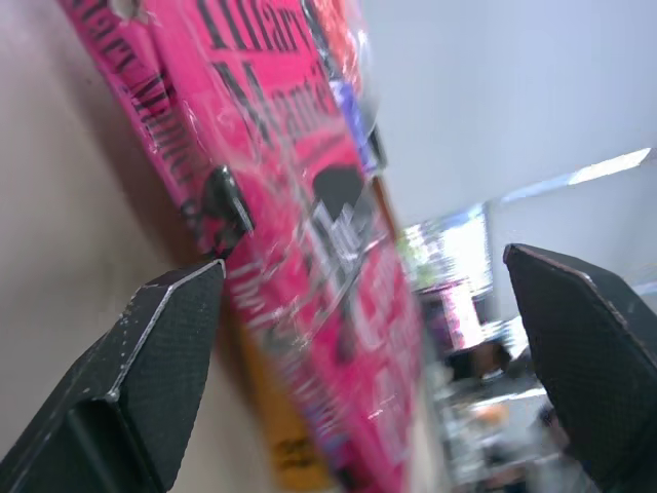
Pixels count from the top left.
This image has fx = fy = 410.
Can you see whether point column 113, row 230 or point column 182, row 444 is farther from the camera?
Point column 113, row 230
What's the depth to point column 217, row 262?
9.9cm
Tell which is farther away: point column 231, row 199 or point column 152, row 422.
Point column 231, row 199
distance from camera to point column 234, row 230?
10.9cm
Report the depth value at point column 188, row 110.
10.1cm
